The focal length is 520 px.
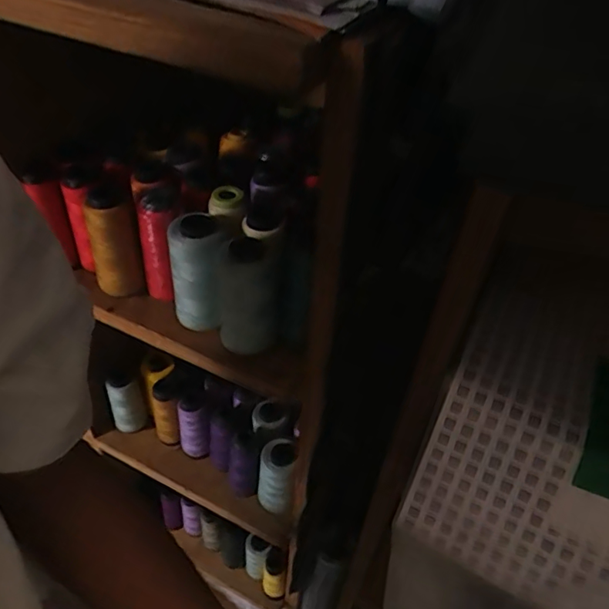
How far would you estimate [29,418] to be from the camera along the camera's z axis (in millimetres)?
287

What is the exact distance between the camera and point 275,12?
0.282 meters

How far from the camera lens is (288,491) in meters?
0.652

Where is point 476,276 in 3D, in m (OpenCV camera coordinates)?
(0.119, -0.019, 0.359)

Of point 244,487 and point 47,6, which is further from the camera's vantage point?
point 244,487

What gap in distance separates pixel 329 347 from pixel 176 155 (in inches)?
9.94

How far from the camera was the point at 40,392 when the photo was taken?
284mm

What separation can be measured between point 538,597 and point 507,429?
0.116 metres

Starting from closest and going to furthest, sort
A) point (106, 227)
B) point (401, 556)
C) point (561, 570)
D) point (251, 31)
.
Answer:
point (251, 31) → point (561, 570) → point (401, 556) → point (106, 227)

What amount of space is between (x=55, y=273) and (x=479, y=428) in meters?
0.294

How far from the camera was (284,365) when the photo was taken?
47.3cm

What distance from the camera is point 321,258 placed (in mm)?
406

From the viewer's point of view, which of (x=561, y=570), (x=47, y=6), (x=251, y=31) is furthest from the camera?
(x=561, y=570)

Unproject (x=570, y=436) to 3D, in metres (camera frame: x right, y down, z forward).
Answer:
(0.181, 0.090, 0.354)

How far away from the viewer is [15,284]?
0.248 metres

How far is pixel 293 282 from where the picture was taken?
16.90 inches

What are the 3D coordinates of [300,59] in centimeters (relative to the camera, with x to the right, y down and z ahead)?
(-0.2, -12.8, 27.1)

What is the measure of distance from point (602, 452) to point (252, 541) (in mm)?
659

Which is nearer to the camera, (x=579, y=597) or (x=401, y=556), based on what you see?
(x=579, y=597)

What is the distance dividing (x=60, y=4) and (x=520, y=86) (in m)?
0.279

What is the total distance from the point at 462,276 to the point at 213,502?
518 mm

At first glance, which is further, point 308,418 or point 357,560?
point 357,560

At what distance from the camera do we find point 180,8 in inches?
11.83
